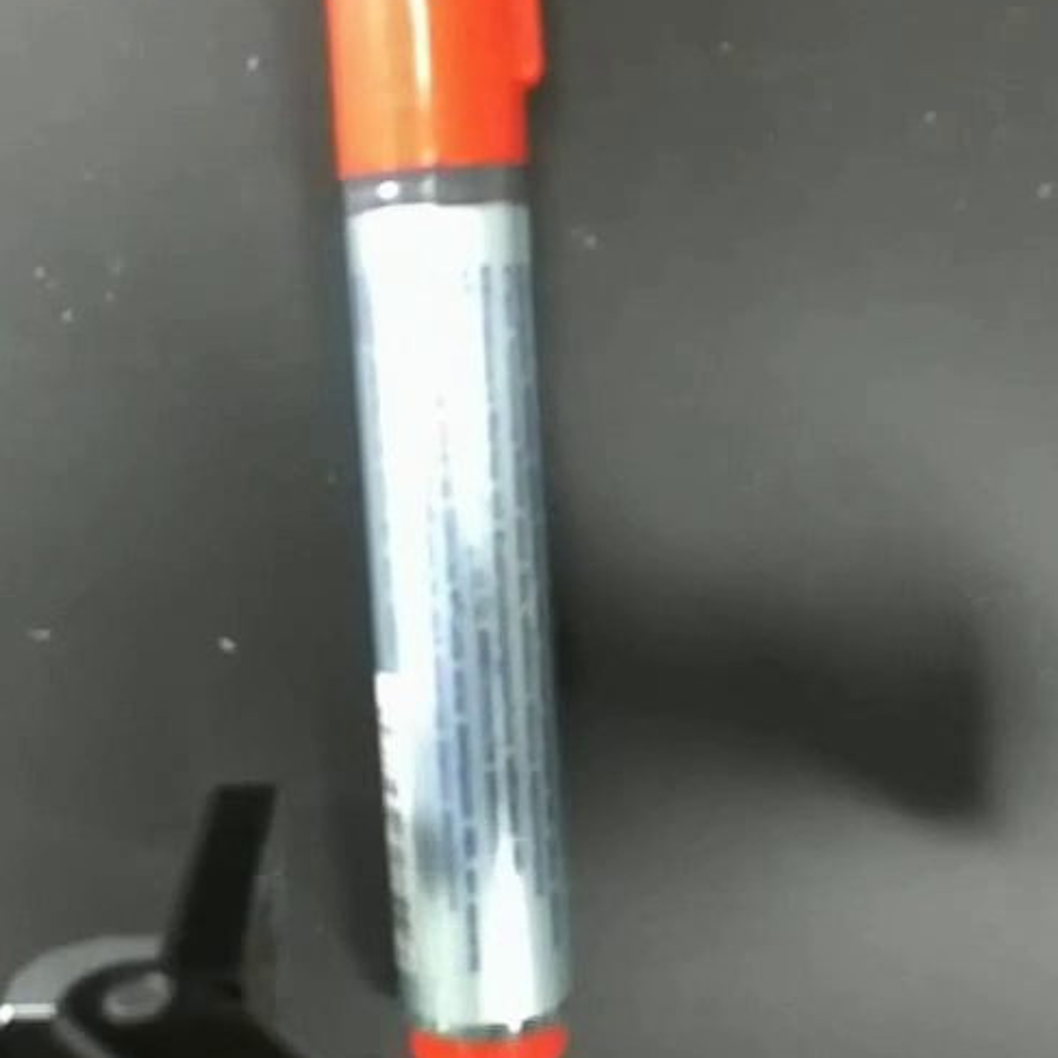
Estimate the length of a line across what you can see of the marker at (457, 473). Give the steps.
Physical size ≈ 1.9 cm
Opposite edges: (364, 479), (544, 469)
Size in the image = sqrt((544 - 364)^2 + (479 - 469)^2) = 180 px
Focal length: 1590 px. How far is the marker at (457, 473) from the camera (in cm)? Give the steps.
Distance = focal length * physical size / size in the image = 1590 * 1.9 / 180 = 16.8 cm
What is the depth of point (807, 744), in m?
0.183
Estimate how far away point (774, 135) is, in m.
0.167
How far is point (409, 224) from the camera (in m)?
0.154
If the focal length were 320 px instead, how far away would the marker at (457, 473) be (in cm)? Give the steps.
Distance = focal length * physical size / size in the image = 320 * 1.9 / 180 = 3.4 cm
